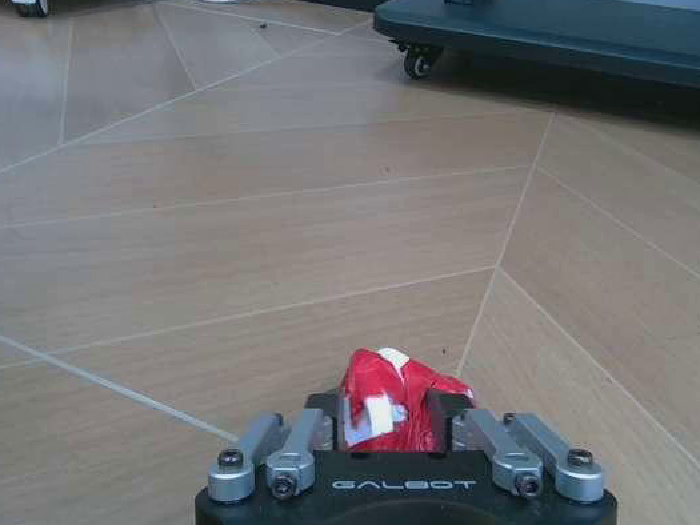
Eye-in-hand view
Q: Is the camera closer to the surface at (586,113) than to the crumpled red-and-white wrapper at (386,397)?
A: No.
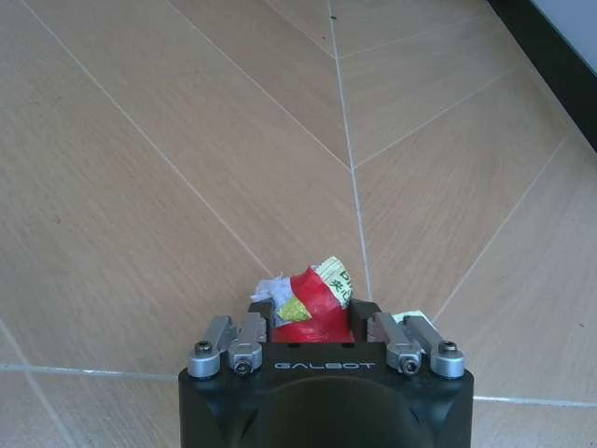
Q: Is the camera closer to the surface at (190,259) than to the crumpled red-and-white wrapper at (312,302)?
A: No.
